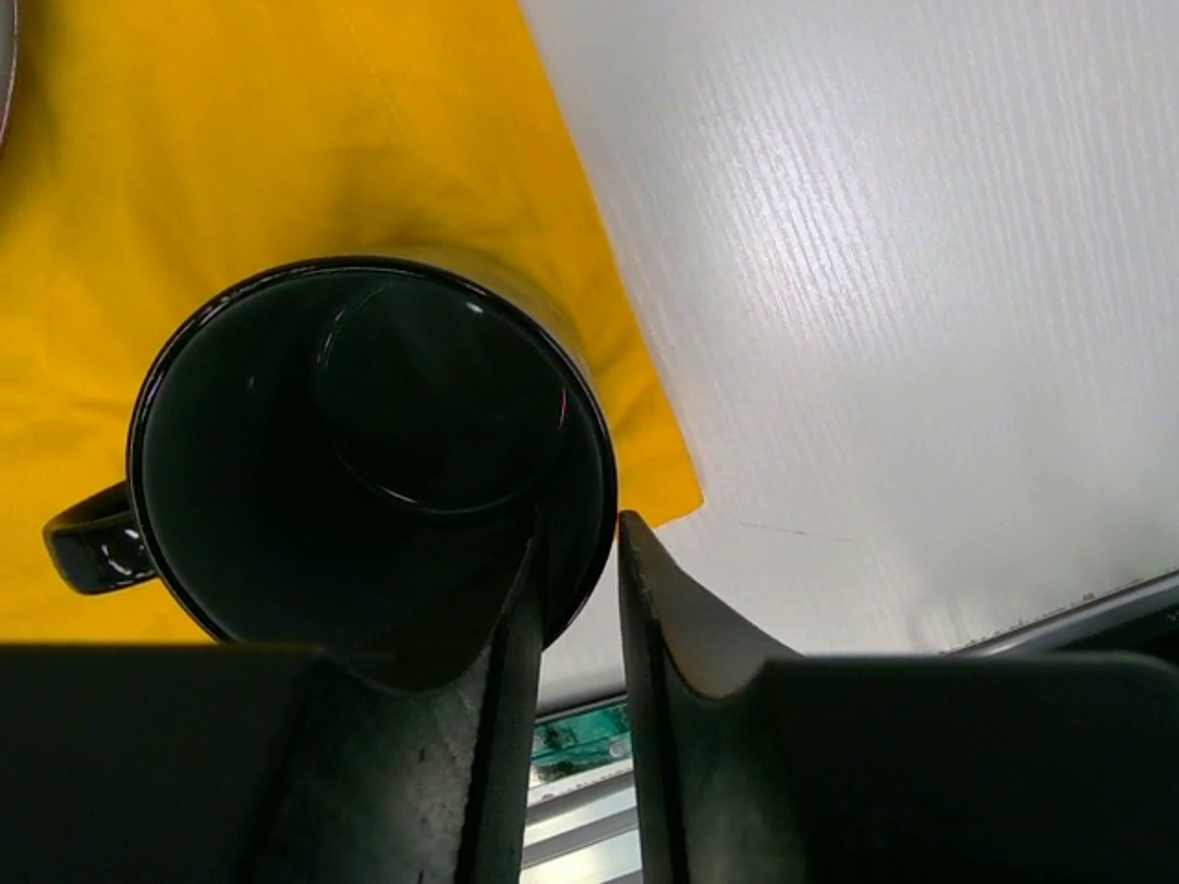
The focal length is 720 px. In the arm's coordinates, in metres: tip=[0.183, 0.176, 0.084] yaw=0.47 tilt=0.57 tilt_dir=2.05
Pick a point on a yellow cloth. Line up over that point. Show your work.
Yellow cloth: pixel (198, 146)
Where the gripper would land: (578, 528)
Error right in the image ~ -0.102 m
Error up in the image ~ 0.079 m
Image right, in the arm's axes = (cos(yaw), sin(yaw)) = (cos(0.47), sin(0.47)) = (0.892, 0.453)
Image up, in the arm's axes = (-sin(yaw), cos(yaw)) = (-0.453, 0.892)
Move = error right * image right + error up * image up = -0.102 * (0.892, 0.453) + 0.079 * (-0.453, 0.892) = (-0.127, 0.024) m
Target = tip + move = (0.183, 0.176) + (-0.127, 0.024) = (0.056, 0.200) m
Length of the move = sqrt((-0.127)**2 + 0.024**2) = 0.129 m
Lined up before moving (within 0.02 m)? 0.129 >= 0.02, so no
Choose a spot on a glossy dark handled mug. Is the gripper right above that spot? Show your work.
Glossy dark handled mug: pixel (354, 428)
Where the gripper would land: (578, 528)
Error right in the image ~ -0.063 m
Error up in the image ~ 0.005 m
Image right, in the arm's axes = (cos(yaw), sin(yaw)) = (cos(0.47), sin(0.47)) = (0.892, 0.453)
Image up, in the arm's axes = (-sin(yaw), cos(yaw)) = (-0.453, 0.892)
Move = error right * image right + error up * image up = -0.063 * (0.892, 0.453) + 0.005 * (-0.453, 0.892) = (-0.058, -0.024) m
Target = tip + move = (0.183, 0.176) + (-0.058, -0.024) = (0.125, 0.152) m
Length of the move = sqrt((-0.058)**2 + (-0.024)**2) = 0.063 m
Lined up (within 0.02 m)? 0.063 >= 0.02, so no
